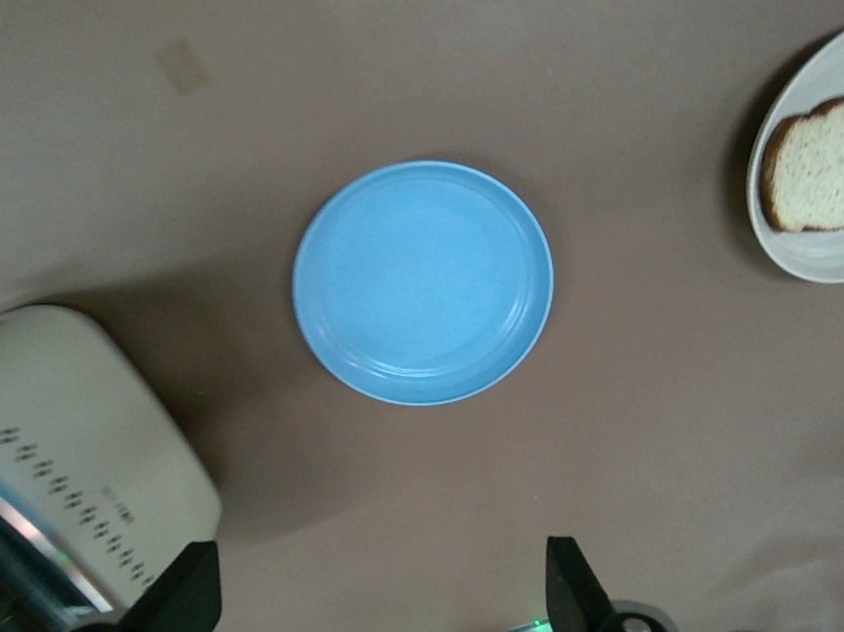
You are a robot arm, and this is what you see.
In image terms, to be aligned with the gripper, the toaster must travel to the right.
Compared with the blue plate located at (424, 282), the toaster sits to the left in the photo.
Toward the blue plate located at (424, 282), the toaster must move in the image in this vertical direction: up.
